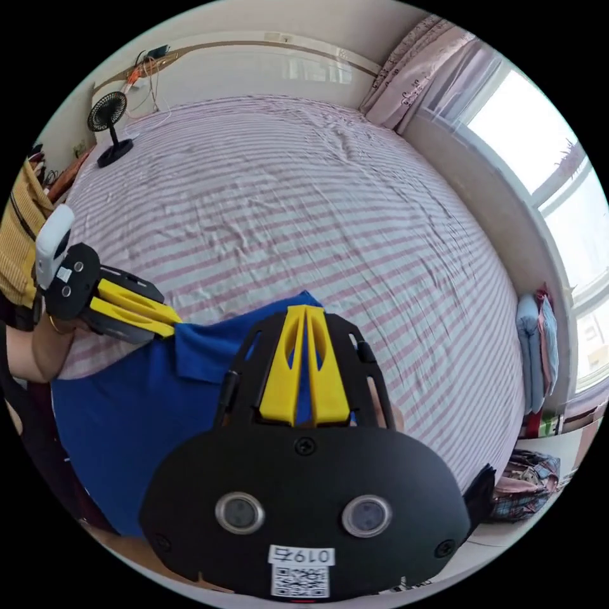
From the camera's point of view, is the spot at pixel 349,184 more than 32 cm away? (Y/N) Y
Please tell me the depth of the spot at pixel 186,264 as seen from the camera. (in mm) 331 mm
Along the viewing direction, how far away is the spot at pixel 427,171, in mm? 962 mm
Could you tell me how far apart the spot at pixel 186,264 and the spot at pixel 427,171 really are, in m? 1.703 m
